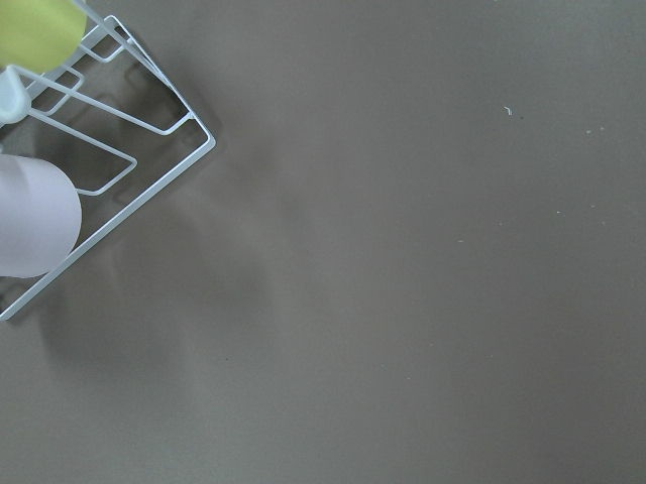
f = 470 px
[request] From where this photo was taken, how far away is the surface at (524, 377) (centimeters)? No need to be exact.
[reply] 35
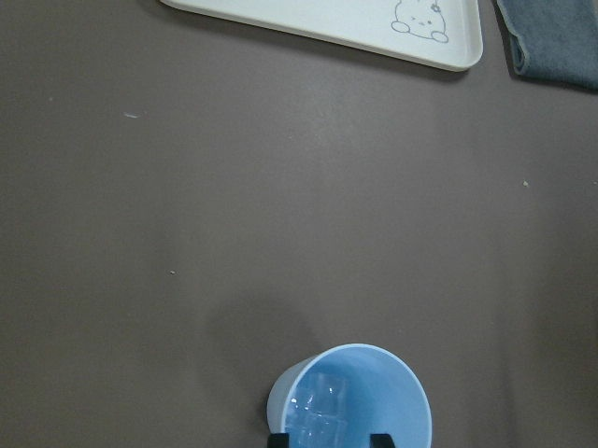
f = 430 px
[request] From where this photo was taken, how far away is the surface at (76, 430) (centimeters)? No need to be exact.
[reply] 24
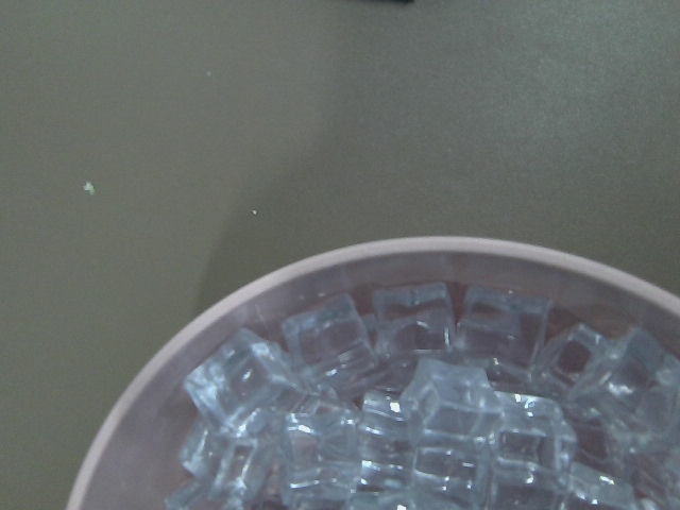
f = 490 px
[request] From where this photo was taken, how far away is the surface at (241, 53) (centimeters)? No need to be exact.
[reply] 23
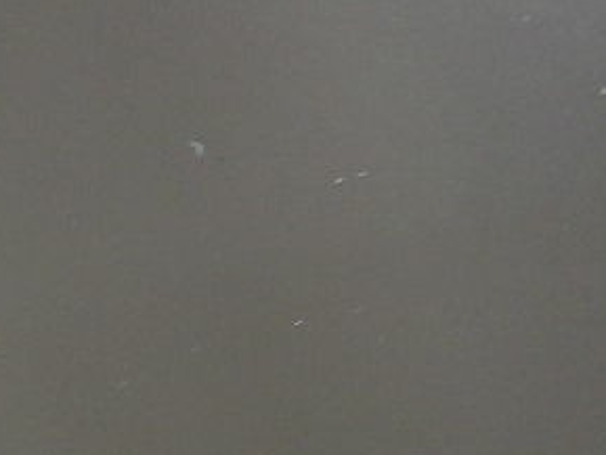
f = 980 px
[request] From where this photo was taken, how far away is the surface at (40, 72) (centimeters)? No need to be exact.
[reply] 41
